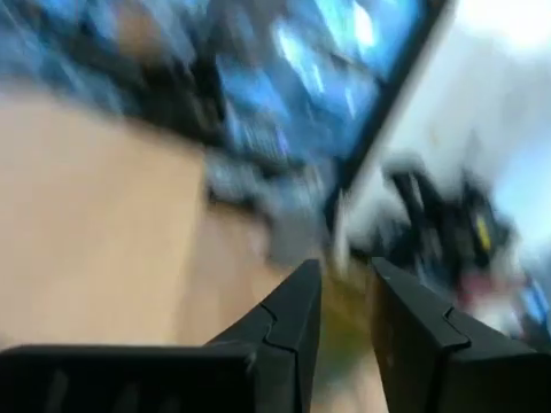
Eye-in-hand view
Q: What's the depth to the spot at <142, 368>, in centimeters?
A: 3.6 cm from the camera.
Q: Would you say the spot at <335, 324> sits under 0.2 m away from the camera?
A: No.
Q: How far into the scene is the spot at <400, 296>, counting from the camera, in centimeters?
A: I'd say 7.5 cm.
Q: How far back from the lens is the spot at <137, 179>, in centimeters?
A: Roughly 30.4 cm.
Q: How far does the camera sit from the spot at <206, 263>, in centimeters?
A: Roughly 53.4 cm.
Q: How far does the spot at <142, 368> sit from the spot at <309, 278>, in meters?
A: Close to 0.055 m.
